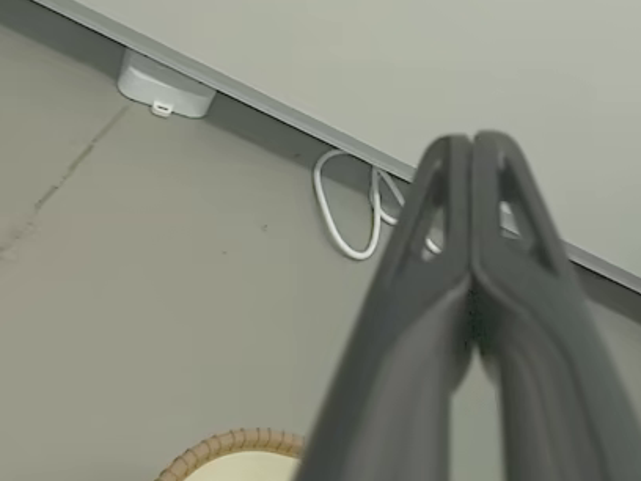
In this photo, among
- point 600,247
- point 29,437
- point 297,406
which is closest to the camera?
point 29,437

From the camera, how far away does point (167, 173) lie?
81.0 centimetres

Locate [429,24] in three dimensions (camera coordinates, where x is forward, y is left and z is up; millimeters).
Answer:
(719, -102, 206)

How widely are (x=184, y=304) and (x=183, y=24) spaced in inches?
10.63

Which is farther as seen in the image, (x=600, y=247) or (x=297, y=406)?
(x=600, y=247)

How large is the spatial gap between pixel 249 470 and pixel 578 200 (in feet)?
1.619

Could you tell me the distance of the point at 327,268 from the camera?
822 millimetres

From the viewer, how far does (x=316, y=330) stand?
0.768 meters

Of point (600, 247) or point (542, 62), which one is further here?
point (600, 247)

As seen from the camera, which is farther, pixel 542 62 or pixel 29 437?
pixel 542 62

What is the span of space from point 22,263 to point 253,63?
274 mm

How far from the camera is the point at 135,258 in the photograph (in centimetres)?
73.7

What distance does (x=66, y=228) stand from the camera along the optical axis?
0.727 m

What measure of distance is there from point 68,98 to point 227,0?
190mm

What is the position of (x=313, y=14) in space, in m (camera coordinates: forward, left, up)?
(0.739, 0.009, 0.216)

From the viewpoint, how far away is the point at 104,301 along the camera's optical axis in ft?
2.299

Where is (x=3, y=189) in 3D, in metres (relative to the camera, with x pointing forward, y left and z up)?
(0.727, 0.264, 0.048)

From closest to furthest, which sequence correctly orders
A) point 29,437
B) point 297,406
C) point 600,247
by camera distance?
1. point 29,437
2. point 297,406
3. point 600,247

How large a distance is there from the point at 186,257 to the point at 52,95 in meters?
0.216

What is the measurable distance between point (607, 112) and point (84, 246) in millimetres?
504

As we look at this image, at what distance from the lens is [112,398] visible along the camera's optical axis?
65.4 centimetres

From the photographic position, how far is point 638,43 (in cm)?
68.4

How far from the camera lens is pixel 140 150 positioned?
0.815 meters
